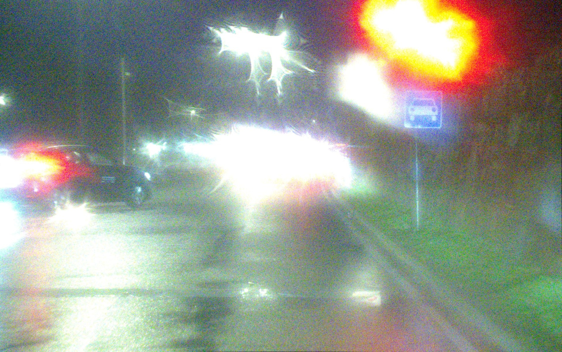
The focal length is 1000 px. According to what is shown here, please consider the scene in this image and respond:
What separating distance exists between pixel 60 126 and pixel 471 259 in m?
16.6

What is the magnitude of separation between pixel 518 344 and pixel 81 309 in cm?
412

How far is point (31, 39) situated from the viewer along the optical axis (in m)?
25.7

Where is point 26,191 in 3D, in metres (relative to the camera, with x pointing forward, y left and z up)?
(22.47, 5.66, -0.43)

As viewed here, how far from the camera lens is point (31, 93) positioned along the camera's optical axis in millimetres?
25848

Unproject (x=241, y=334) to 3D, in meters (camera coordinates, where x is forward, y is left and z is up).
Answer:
(8.20, 0.31, -1.31)

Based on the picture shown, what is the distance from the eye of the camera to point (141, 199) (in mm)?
24916

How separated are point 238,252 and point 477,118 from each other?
179 inches

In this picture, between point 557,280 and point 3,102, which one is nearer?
point 557,280

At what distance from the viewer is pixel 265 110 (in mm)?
77227

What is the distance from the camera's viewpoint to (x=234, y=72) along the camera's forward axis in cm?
7691

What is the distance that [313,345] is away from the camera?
7901 millimetres

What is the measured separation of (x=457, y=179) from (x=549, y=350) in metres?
9.20

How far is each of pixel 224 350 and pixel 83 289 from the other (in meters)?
3.42

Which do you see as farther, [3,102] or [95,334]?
[3,102]

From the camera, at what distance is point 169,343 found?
798 cm

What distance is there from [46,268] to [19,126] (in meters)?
14.1

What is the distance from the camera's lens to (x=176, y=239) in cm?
1654

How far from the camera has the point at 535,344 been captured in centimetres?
734

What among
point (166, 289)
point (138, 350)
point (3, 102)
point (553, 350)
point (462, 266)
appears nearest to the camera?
point (553, 350)

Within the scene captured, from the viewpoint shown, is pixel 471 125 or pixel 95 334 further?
pixel 471 125

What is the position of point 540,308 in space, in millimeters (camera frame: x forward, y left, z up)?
(8587, -2237, -1156)

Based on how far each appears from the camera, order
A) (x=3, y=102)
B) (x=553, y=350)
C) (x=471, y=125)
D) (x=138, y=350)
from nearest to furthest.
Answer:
1. (x=553, y=350)
2. (x=138, y=350)
3. (x=471, y=125)
4. (x=3, y=102)
